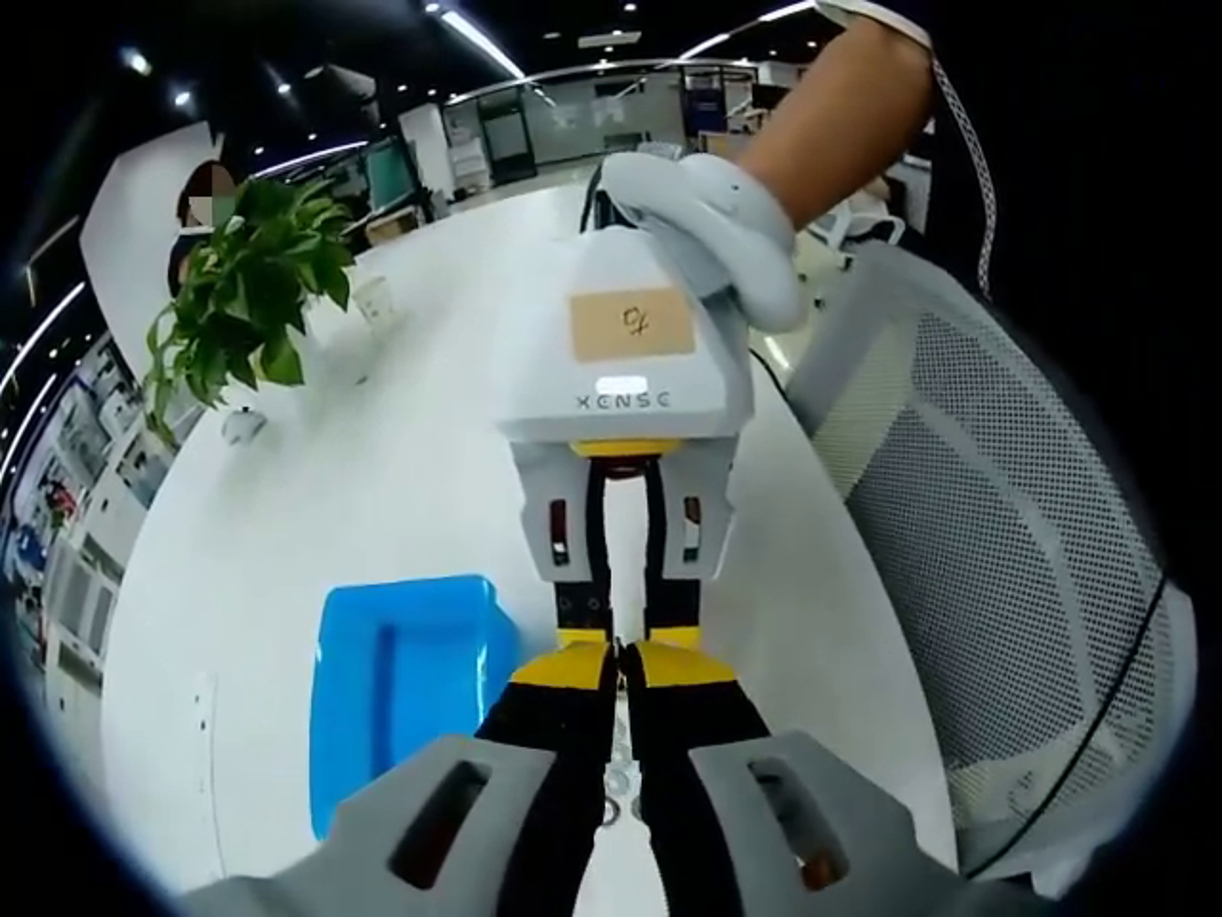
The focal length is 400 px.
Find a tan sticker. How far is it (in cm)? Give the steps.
Position in the image: (625, 323)
Edge pixels: (570, 329), (692, 318)
Span in the image = sqrt((692 - 570)^2 + (329 - 318)^2) = 122 px
True span: about 2.5 cm
Distance from the camera = focal length * true span / span in the image = 400 * 2.5 / 122 = 8.2 cm
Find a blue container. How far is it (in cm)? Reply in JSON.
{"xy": [417, 654], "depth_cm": 21.7}
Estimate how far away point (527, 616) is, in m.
0.23
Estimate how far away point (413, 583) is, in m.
0.20
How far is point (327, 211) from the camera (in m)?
0.36
